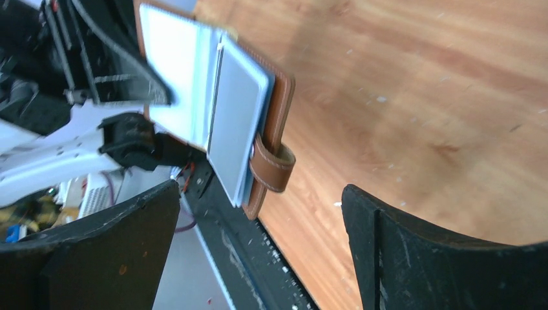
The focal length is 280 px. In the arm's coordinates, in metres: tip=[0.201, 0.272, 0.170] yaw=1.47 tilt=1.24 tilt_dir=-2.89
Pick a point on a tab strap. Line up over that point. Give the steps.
Tab strap: at (271, 165)
Where the gripper would land: (268, 187)
Gap right in the image: about 0.008 m
Gap up in the image: about 0.011 m
Image right, in the arm's axes = (cos(yaw), sin(yaw)) = (cos(1.47), sin(1.47)) = (0.101, 0.995)
Image up, in the arm's axes = (-sin(yaw), cos(yaw)) = (-0.995, 0.101)
Move = gap right * image right + gap up * image up = 0.008 * (0.101, 0.995) + 0.011 * (-0.995, 0.101) = (-0.010, 0.009) m
Goal = tip + move = (0.201, 0.272) + (-0.010, 0.009) = (0.191, 0.281) m
Length of the move = sqrt((-0.010)^2 + 0.009^2) = 0.013 m
Lined up to begin with (within 0.02 m)? 0.013 < 0.02, so yes
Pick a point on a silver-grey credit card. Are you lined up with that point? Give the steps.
Silver-grey credit card: at (238, 126)
Where the gripper would land: (268, 187)
Gap right in the image: about -0.015 m
Gap up in the image: about 0.037 m
Image right, in the arm's axes = (cos(yaw), sin(yaw)) = (cos(1.47), sin(1.47)) = (0.101, 0.995)
Image up, in the arm's axes = (-sin(yaw), cos(yaw)) = (-0.995, 0.101)
Move = gap right * image right + gap up * image up = -0.015 * (0.101, 0.995) + 0.037 * (-0.995, 0.101) = (-0.038, -0.011) m
Goal = tip + move = (0.201, 0.272) + (-0.038, -0.011) = (0.163, 0.261) m
Length of the move = sqrt((-0.038)^2 + (-0.011)^2) = 0.040 m
Lined up (within 0.02 m)? 0.040 >= 0.02, so no
